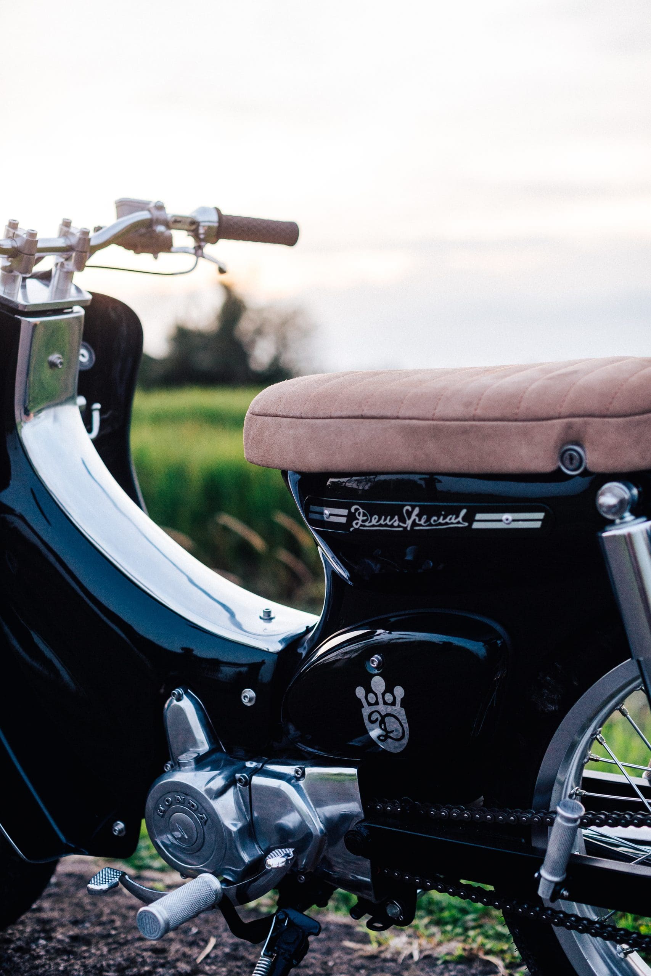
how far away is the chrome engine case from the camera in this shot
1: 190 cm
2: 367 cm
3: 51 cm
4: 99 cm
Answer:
1: 190 cm
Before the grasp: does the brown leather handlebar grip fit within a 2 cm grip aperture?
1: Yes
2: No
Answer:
2: No
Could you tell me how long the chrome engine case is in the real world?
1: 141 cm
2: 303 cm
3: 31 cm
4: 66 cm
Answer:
3: 31 cm
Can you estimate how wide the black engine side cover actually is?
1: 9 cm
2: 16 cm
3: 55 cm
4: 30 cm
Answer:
4: 30 cm
